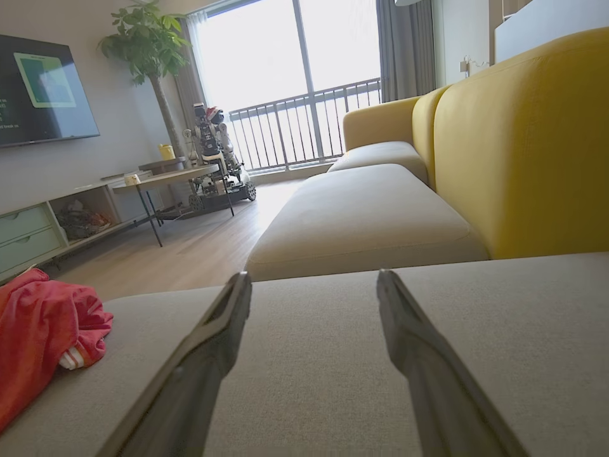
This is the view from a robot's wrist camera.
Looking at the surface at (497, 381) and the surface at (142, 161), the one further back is the surface at (142, 161).
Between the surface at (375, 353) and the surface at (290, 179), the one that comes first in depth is the surface at (375, 353).
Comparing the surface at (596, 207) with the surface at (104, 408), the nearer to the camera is the surface at (104, 408).
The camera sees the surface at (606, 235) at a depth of 18.5 inches.
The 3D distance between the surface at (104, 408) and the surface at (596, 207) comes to 27.9 inches.
